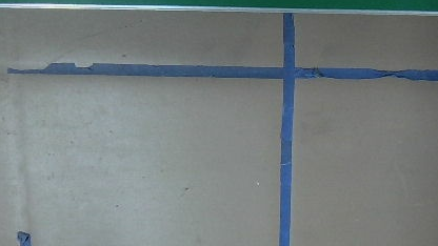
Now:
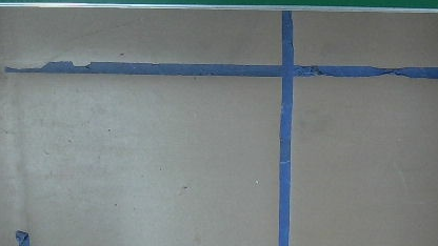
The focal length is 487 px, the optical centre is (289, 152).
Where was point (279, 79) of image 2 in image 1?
[280, 81]
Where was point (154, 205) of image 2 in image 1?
[155, 206]
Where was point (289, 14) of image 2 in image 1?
[290, 16]
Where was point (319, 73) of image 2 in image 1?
[320, 75]
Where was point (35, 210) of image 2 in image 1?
[36, 211]
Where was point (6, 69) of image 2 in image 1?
[9, 70]
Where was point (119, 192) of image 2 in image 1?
[120, 194]
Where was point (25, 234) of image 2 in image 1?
[27, 235]
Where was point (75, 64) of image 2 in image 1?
[77, 65]
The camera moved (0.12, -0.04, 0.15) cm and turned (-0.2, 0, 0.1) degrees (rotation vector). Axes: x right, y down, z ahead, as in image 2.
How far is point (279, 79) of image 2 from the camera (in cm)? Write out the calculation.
Match in image 1: (280, 81)
Lens distortion: small
With the camera's turn undone = (280, 81) rotated by (0.2, 0, -0.1) degrees = (280, 79)
Parallax in x = 280 - 279 = 1 px, too small to triangulate
Depth: about 44.6 cm
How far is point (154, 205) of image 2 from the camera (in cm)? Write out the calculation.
Match in image 1: (155, 206)
Lens distortion: small
With the camera's turn undone = (155, 206) rotated by (0.2, 0, -0.1) degrees = (155, 205)
Parallax in x = 155 - 154 = 1 px, too small to triangulate
Depth: about 46.7 cm
